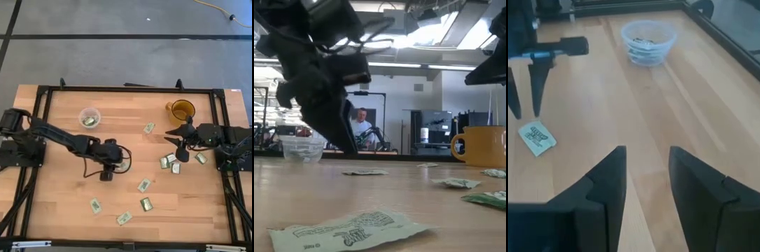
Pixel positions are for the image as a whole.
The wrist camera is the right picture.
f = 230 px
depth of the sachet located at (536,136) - 32 centimetres
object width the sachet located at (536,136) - 3 centimetres
